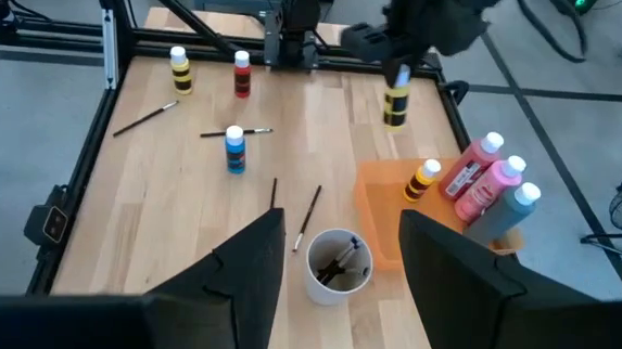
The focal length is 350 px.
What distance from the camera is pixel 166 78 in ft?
2.45

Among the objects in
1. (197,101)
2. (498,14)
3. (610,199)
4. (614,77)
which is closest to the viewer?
(197,101)

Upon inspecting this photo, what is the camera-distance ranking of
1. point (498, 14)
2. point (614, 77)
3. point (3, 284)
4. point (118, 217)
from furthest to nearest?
point (498, 14) > point (614, 77) > point (3, 284) > point (118, 217)

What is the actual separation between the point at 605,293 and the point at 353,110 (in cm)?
163.4

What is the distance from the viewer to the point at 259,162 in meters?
0.67

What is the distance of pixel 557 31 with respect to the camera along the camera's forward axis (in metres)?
2.85

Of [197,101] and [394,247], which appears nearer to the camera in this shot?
[394,247]

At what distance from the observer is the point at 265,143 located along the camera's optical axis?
0.69 metres

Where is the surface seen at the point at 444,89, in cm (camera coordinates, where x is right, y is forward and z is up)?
(32.1, 83.7, 20.5)

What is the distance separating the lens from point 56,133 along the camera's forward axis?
157.5cm

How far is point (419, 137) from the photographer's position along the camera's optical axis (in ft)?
2.50

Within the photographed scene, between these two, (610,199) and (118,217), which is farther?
(610,199)

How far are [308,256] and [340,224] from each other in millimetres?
170

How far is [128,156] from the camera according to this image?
631mm

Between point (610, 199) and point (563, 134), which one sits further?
point (563, 134)

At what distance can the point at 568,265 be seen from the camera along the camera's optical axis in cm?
164.4

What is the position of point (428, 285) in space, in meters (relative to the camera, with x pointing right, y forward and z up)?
(0.029, 0.086, -0.027)

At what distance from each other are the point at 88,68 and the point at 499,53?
8.789 feet

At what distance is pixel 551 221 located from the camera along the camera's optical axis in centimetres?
177.2

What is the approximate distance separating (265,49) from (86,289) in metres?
0.58

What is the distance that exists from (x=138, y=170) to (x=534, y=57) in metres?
2.92

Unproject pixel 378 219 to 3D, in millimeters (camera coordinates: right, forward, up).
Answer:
(121, 637, -80)

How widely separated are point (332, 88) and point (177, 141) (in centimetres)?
36.1
